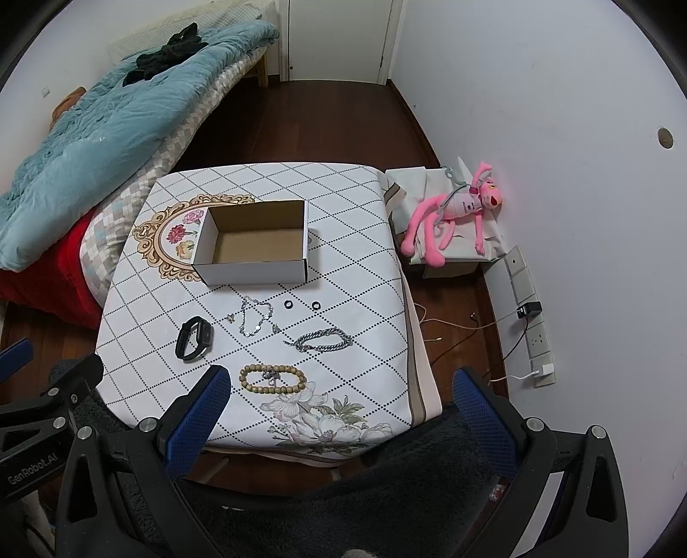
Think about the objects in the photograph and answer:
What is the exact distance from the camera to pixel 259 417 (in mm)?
338

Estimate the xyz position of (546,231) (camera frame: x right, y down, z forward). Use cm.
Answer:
(57.2, -16.7, 56.1)

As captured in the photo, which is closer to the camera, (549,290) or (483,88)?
(549,290)

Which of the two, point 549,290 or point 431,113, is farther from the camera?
point 431,113

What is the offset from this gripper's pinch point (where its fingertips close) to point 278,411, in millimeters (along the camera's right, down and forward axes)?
(-90, 134, 216)

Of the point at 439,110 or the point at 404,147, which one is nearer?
the point at 439,110

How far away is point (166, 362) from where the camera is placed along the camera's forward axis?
354mm

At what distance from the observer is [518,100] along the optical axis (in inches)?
20.63

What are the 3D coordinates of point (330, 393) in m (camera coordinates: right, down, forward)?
(-0.015, 0.147, 0.365)

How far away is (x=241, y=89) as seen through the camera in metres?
1.645

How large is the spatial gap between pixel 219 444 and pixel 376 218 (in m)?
0.491

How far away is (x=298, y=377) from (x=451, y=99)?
131.9 cm

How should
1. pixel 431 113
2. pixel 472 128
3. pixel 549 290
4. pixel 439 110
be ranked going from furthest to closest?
pixel 431 113
pixel 439 110
pixel 472 128
pixel 549 290

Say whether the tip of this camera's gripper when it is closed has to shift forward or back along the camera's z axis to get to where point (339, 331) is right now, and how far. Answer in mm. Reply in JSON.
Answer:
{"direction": "forward", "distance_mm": 274}

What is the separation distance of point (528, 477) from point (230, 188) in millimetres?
626

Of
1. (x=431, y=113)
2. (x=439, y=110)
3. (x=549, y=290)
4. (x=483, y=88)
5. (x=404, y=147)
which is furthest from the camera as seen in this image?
(x=404, y=147)

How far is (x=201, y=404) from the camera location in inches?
3.18

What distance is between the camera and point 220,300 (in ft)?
1.348

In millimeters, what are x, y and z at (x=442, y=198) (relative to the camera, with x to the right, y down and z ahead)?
(362, -334, 853)

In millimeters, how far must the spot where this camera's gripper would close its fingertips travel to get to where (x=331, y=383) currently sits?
261

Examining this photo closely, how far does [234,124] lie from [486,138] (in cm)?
146.5

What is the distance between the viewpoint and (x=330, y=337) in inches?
15.79

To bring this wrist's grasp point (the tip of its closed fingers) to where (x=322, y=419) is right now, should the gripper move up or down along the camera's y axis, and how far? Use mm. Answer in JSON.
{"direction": "down", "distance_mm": 144}

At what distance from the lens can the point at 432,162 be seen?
1.271m

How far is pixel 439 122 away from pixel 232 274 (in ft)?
4.268

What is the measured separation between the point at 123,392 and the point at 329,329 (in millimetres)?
387

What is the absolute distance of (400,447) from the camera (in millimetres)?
345
